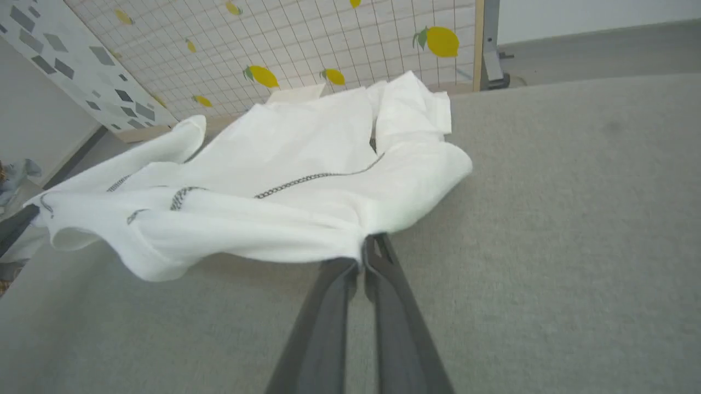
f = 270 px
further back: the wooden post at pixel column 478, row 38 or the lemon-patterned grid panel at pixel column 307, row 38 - The lemon-patterned grid panel
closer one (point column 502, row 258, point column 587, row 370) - Point column 587, row 370
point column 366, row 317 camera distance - 19.9 cm
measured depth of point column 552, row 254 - 18.8 cm
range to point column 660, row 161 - 20.4 cm
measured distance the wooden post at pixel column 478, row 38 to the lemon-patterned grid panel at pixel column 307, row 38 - 46.4 cm
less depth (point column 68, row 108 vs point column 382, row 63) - Point column 382, row 63
